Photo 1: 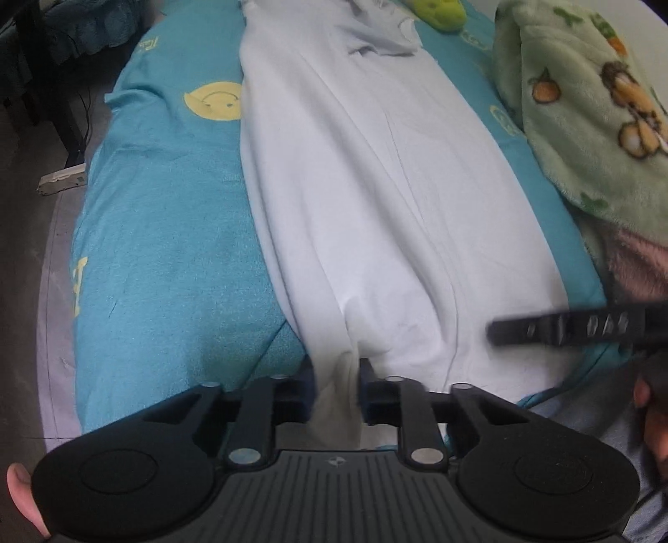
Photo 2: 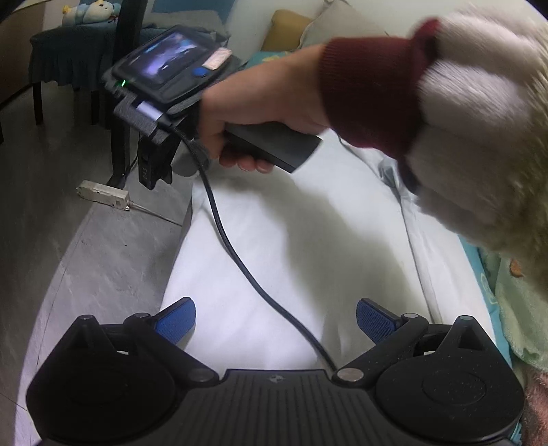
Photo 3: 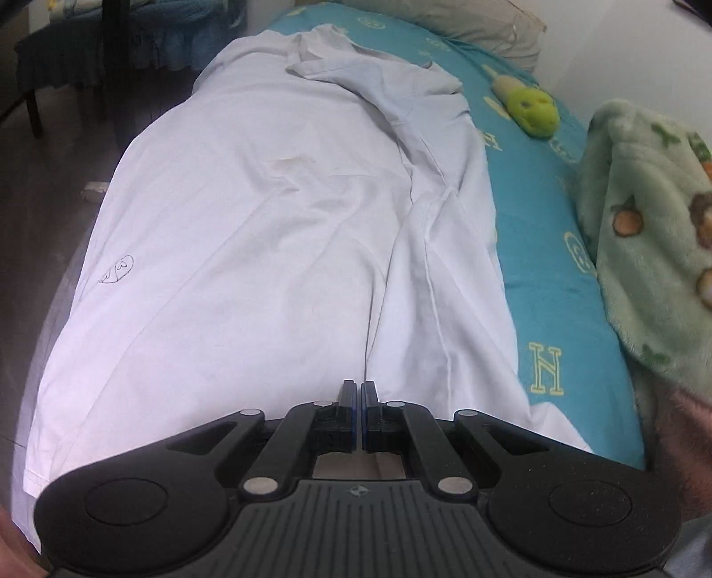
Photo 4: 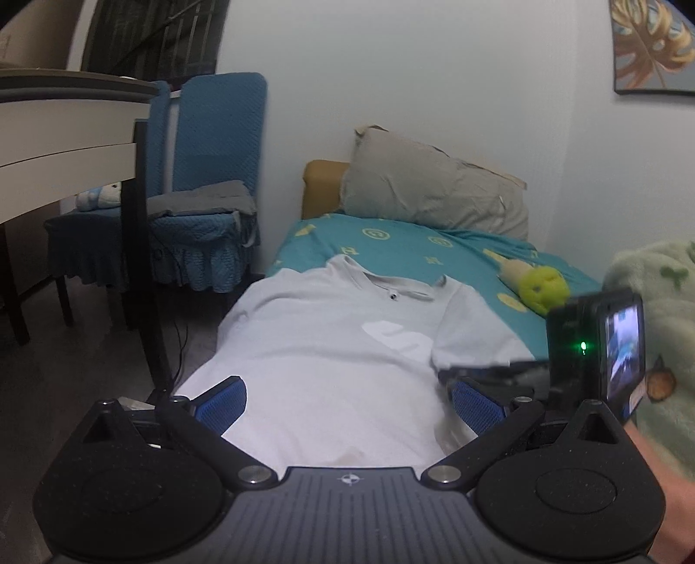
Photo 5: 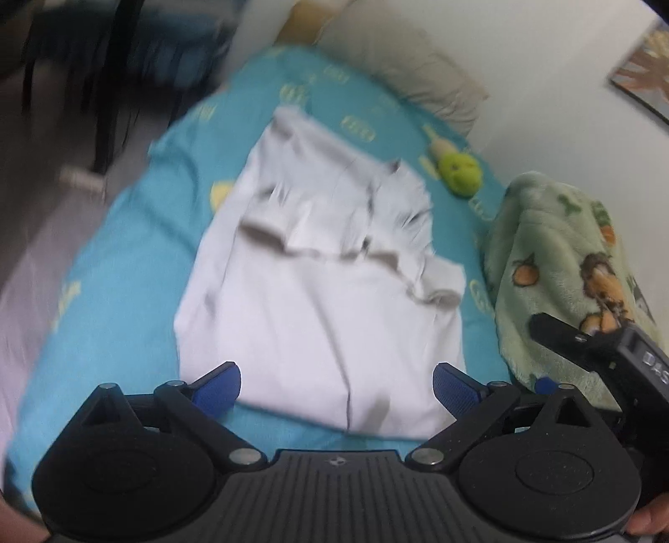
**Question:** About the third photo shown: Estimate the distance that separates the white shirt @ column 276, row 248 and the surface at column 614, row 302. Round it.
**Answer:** About 39 cm

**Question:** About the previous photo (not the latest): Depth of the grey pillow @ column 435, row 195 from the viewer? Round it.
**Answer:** About 102 cm

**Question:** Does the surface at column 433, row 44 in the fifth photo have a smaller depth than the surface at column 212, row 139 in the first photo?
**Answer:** No

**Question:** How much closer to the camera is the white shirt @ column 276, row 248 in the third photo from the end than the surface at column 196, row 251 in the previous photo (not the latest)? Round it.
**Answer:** 66 cm

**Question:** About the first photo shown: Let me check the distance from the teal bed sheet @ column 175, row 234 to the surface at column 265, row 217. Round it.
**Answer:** About 6 cm

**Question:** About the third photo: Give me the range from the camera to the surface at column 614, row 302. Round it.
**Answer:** About 32 cm

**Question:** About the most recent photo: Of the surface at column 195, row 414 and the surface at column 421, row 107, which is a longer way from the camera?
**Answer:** The surface at column 421, row 107

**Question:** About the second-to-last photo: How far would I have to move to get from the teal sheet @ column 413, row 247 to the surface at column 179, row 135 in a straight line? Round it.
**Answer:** About 102 cm

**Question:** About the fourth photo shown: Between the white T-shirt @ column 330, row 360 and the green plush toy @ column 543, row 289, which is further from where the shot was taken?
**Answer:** The green plush toy

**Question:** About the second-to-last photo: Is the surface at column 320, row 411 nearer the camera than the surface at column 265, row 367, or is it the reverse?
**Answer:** The surface at column 320, row 411

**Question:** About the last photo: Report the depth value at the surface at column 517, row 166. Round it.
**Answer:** About 121 cm

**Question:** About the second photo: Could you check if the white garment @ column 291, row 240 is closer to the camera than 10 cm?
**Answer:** No

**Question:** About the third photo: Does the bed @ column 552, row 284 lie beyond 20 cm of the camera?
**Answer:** Yes

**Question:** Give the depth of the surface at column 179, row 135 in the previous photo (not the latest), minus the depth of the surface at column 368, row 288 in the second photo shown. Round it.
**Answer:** 81 cm

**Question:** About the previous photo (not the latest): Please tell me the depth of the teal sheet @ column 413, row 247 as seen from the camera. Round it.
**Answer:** About 85 cm

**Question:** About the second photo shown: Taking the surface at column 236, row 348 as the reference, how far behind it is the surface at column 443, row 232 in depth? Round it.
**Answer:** About 20 cm

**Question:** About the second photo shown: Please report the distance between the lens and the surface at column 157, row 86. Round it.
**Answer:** About 15 cm

